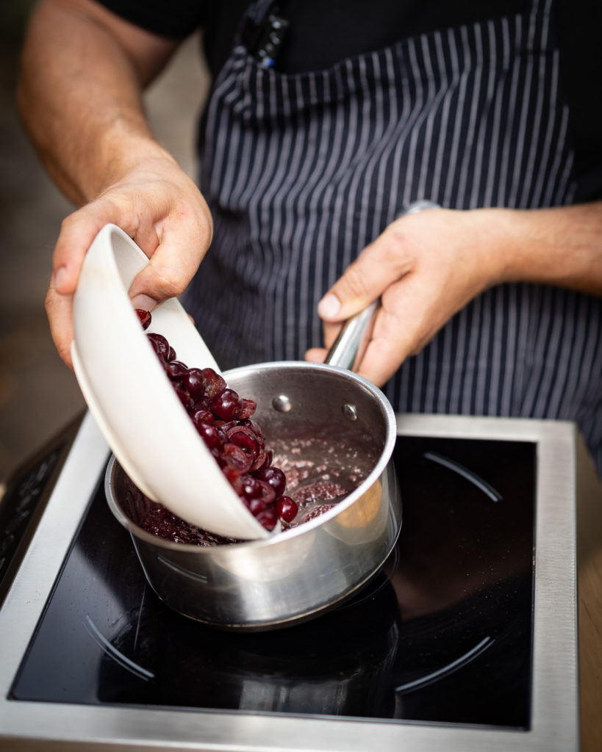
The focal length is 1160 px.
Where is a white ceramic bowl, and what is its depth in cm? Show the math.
Location: (148, 391)
Endpoints: (90, 249), (212, 531)
Apparent size = √((212 − 90)² + (531 − 249)²) = 307 px
Real size ≈ 15.7 cm
Depth = focal length × real size ÷ apparent size = 1160 × 15.7 ÷ 307 = 59.3 cm
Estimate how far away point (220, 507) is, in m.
0.59
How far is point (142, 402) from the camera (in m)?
0.58
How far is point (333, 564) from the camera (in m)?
0.66
